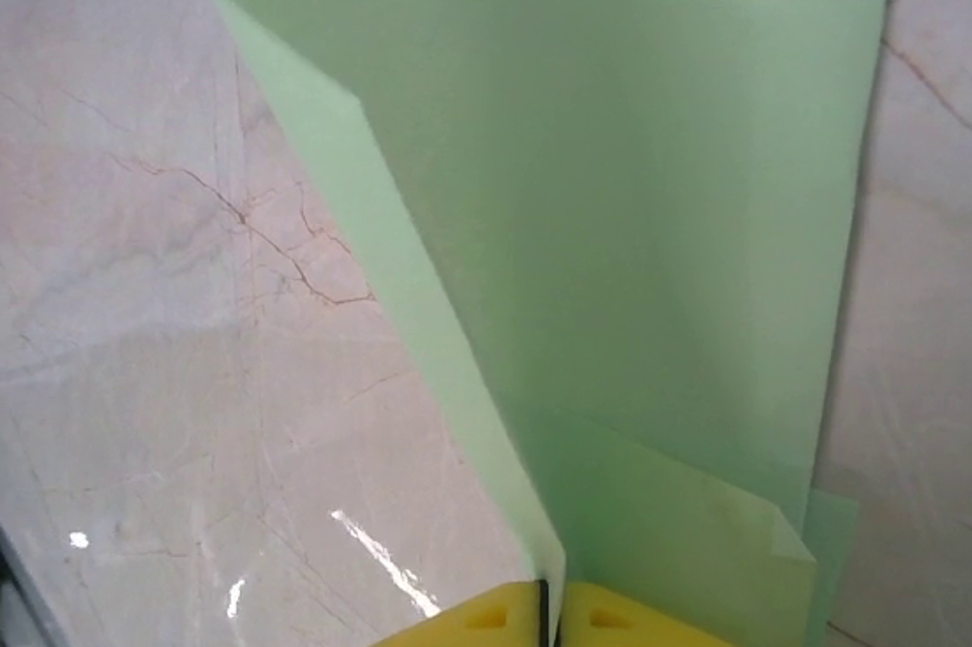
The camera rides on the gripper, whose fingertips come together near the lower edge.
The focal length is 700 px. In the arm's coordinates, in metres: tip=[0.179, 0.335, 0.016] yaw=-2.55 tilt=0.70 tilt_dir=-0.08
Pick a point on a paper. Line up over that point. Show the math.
Paper: at (577, 147)
Going straight down, the gripper lands at: (581, 602)
Gap right in the image ~ 0.003 m
Gap up in the image ~ 0.063 m
Image right, in the arm's axes = (cos(yaw), sin(yaw)) = (cos(-2.55), sin(-2.55)) = (-0.830, -0.558)
Image up, in the arm's axes = (-sin(yaw), cos(yaw)) = (0.558, -0.830)
Move = gap right * image right + gap up * image up = 0.003 * (-0.830, -0.558) + 0.063 * (0.558, -0.830) = (0.033, -0.054) m
Goal = tip + move = (0.179, 0.335) + (0.033, -0.054) = (0.212, 0.281) m
Length of the move = sqrt(0.033**2 + (-0.054)**2) = 0.063 m
Lined up before the move (within 0.02 m)? 0.063 >= 0.02, so no
